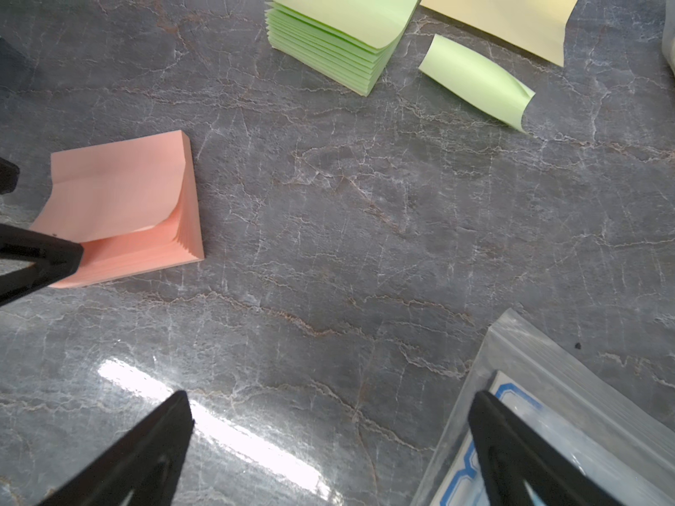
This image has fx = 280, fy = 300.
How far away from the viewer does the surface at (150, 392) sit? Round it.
approximately 16 centimetres
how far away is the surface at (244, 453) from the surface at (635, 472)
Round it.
approximately 21 centimetres
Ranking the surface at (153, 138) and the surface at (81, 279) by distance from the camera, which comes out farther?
the surface at (153, 138)
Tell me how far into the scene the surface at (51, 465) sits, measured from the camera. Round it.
approximately 15 centimetres
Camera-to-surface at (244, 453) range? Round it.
approximately 16 centimetres
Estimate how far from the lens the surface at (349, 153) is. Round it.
approximately 19 centimetres
